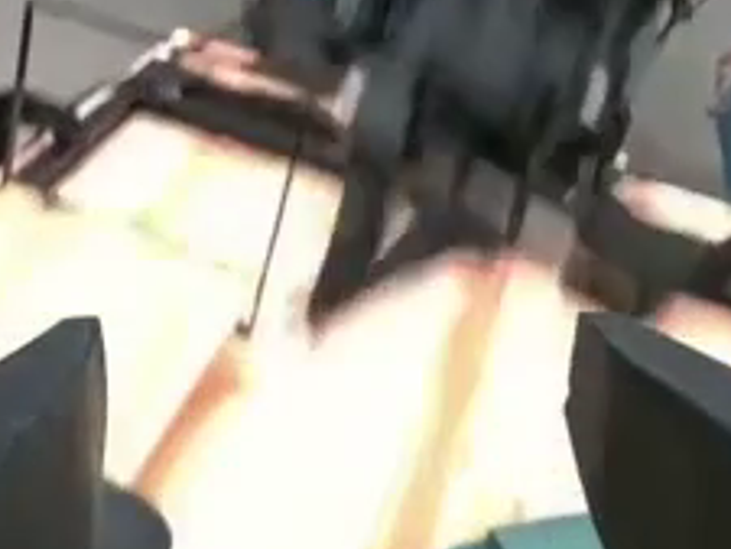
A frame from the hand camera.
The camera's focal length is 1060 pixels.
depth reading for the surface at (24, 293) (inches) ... 25.5
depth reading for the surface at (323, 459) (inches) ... 26.1
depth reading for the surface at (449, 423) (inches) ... 28.4
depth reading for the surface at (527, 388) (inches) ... 30.4
